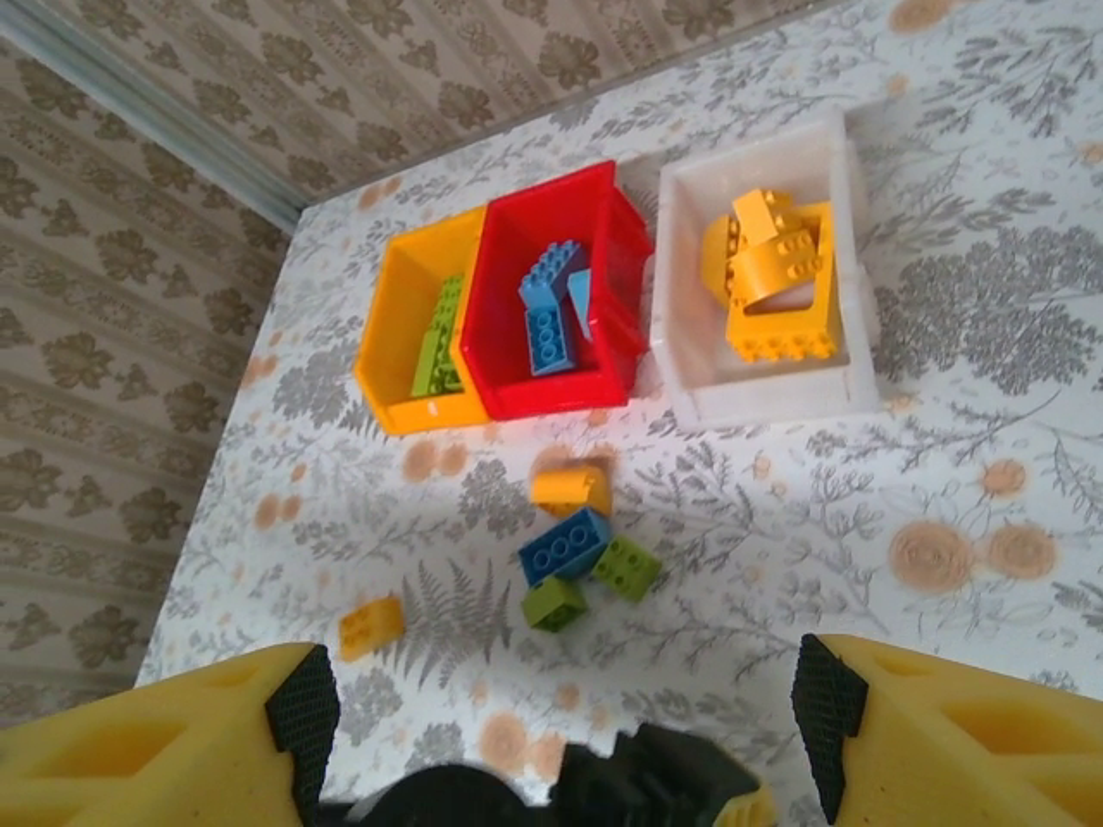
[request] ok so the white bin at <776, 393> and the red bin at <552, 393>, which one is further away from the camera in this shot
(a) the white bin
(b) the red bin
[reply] (b)
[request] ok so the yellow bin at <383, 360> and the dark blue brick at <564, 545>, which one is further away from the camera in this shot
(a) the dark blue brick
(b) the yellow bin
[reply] (b)
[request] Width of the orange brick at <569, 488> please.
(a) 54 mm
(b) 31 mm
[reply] (b)
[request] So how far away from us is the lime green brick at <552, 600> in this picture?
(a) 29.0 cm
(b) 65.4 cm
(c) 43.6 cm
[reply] (c)
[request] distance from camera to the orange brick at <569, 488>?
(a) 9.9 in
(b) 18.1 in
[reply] (b)
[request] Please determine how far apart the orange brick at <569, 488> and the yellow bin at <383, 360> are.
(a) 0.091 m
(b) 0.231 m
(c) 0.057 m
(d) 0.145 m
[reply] (b)
